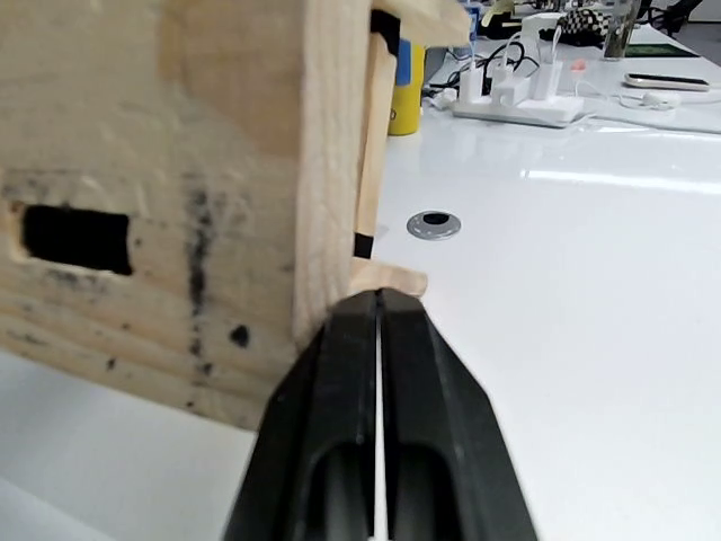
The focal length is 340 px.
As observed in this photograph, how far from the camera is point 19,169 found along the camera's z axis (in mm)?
93

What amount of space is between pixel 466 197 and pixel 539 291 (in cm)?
17.9

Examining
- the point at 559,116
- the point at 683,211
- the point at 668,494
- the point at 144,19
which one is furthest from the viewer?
the point at 559,116

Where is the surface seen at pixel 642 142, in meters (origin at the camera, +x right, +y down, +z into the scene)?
(0.415, -0.216, 0.510)

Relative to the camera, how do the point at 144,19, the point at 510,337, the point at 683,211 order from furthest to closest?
the point at 683,211 > the point at 510,337 > the point at 144,19

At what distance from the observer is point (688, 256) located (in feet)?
0.981

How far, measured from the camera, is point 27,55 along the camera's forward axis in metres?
0.086

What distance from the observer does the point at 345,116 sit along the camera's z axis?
0.276ft

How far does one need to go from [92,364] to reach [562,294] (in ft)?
0.972

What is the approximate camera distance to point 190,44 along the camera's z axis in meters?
0.076

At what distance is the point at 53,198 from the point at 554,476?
0.766 ft

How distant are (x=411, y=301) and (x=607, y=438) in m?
0.177

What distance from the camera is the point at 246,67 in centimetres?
7.4

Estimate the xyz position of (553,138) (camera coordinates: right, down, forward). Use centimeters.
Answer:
(30.3, -23.9, 55.2)

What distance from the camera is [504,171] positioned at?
470mm

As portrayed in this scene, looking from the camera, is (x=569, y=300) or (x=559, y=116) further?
(x=559, y=116)

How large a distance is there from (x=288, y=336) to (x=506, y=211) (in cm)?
36.5

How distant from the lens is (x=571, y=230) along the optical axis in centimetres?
34.4

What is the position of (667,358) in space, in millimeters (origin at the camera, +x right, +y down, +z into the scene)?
(197, 47, 222)

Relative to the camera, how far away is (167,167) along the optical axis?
0.083m

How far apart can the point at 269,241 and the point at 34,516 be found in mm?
231

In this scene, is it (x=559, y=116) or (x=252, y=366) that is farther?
(x=559, y=116)
